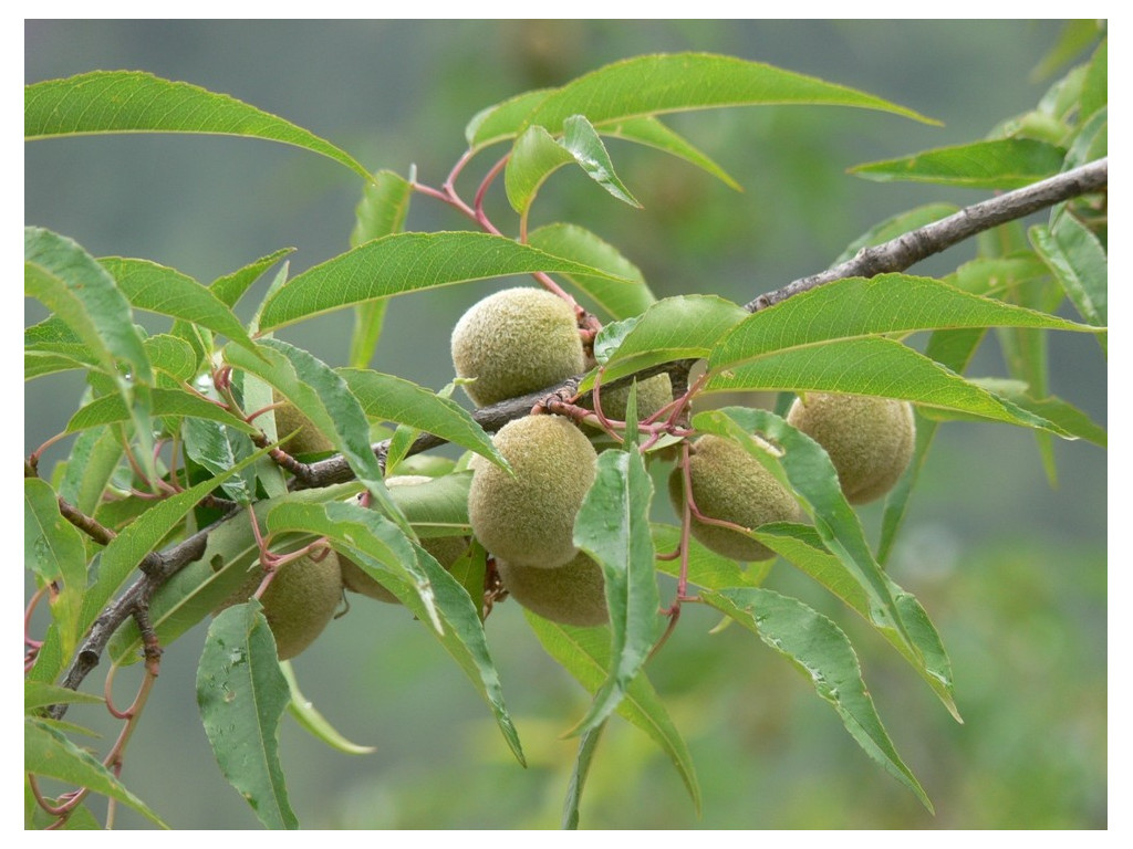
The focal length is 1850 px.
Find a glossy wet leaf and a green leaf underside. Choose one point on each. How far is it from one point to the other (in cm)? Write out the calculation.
Glossy wet leaf: pixel (156, 111), depth ≈ 36.2 cm
Green leaf underside: pixel (665, 94), depth ≈ 41.6 cm
Gap in the image plane ≈ 10.4 cm
Depth gap = 41.6 - 36.2 = 5.4 cm
Straight-line distance = sqrt(gap in the image plane^2 + depth gap^2) = sqrt(10.4^2 + 5.4^2) = 11.7 cm
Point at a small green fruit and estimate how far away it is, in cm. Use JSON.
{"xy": [532, 491], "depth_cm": 37.1}
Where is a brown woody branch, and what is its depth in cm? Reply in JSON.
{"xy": [501, 412], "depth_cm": 40.4}
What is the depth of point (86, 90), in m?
0.354
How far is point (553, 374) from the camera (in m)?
0.409
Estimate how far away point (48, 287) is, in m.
0.304
